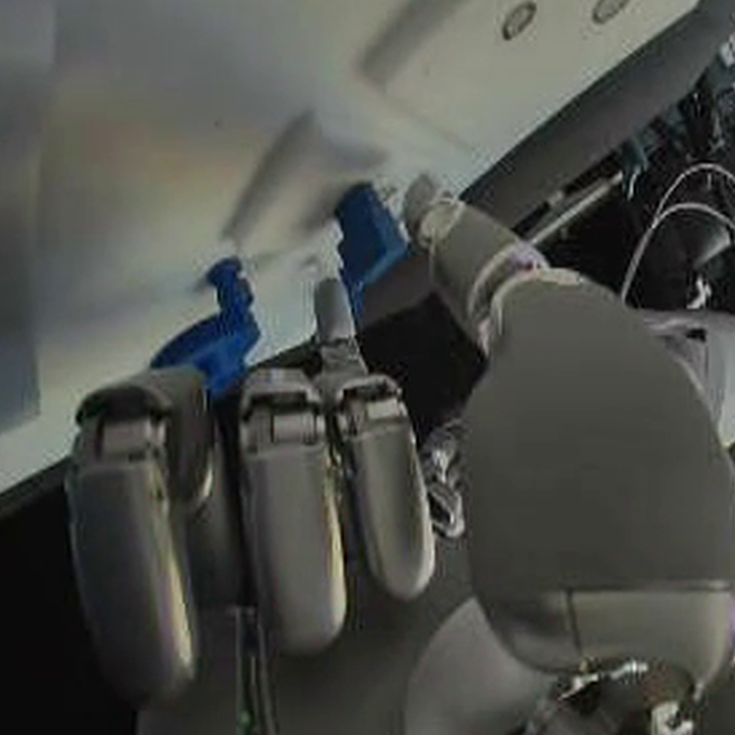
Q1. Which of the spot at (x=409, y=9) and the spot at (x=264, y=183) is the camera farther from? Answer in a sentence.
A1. Of the spot at (x=409, y=9) and the spot at (x=264, y=183), the camera is farther from the spot at (x=264, y=183).

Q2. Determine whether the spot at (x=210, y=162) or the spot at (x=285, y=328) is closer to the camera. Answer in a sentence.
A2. Of the spot at (x=285, y=328) and the spot at (x=210, y=162), the one nearer the lens is the spot at (x=210, y=162).

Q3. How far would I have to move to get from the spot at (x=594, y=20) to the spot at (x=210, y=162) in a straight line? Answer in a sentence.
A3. The distance of the spot at (x=594, y=20) from the spot at (x=210, y=162) is about 14.0 centimeters.

